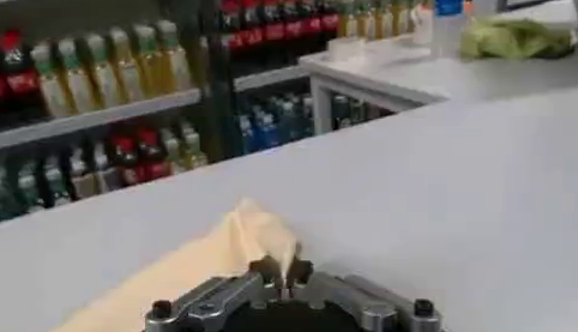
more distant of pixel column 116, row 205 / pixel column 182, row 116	Pixel column 182, row 116.
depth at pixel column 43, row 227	407 mm.
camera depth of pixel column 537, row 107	604 mm.
